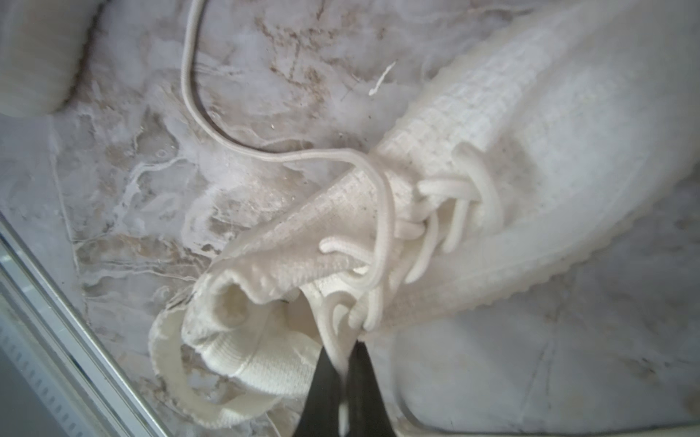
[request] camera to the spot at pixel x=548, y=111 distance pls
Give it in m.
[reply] Maybe 0.08 metres.
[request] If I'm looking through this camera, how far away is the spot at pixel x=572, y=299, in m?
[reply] About 0.12 metres from the camera.
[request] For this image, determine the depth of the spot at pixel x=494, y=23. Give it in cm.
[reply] Somewhere near 11 centimetres.
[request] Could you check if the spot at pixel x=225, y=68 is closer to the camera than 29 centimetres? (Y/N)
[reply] Y.
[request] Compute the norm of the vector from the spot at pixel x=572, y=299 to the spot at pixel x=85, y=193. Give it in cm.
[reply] Around 32 centimetres.
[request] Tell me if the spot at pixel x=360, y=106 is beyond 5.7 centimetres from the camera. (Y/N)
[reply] Y.
